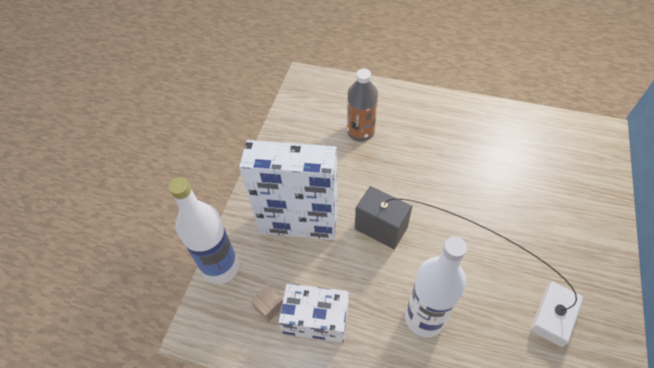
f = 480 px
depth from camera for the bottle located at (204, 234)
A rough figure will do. Approx. 806 millimeters
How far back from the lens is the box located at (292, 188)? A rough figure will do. Approx. 860 millimeters
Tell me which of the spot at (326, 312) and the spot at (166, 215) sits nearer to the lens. The spot at (326, 312)
